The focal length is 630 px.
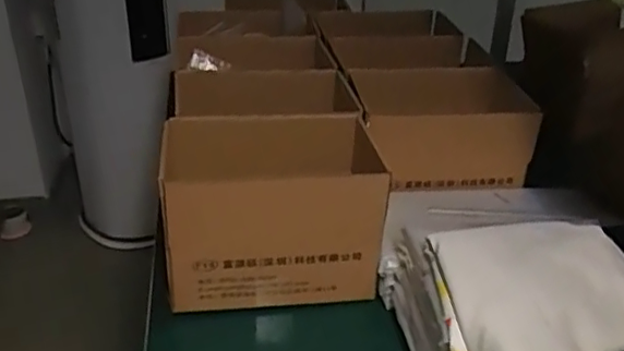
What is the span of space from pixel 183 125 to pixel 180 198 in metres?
0.165

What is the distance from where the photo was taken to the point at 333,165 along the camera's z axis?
933mm

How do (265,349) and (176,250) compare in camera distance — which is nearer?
(176,250)

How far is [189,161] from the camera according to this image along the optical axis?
88.7 cm

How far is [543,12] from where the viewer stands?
1.146 m

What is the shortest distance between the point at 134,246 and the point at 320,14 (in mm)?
1198

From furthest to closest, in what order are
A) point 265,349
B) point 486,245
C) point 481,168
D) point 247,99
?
point 247,99 → point 481,168 → point 265,349 → point 486,245

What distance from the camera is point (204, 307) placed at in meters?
0.779

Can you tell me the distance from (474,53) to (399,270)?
20.28 inches

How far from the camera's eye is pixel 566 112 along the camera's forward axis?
1.169 meters

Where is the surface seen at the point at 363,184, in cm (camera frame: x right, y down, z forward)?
(5.9, 1.1, 72.5)

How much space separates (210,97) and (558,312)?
0.651 metres

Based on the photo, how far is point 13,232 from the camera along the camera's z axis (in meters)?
2.129

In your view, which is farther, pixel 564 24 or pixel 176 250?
pixel 564 24

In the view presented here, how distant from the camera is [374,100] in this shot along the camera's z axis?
1.008 meters

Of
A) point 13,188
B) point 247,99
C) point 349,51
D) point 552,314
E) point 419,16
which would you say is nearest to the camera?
point 552,314

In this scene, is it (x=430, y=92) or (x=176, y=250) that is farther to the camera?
(x=430, y=92)

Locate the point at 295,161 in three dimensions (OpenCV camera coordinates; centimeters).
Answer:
(-2.5, -2.0, 92.4)

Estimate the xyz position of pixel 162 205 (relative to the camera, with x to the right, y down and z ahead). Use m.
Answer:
(-0.167, 0.033, 0.707)

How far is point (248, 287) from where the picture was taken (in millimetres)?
778

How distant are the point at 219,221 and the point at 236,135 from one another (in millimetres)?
187

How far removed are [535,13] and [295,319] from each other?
0.735 metres

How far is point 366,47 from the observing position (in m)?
1.133
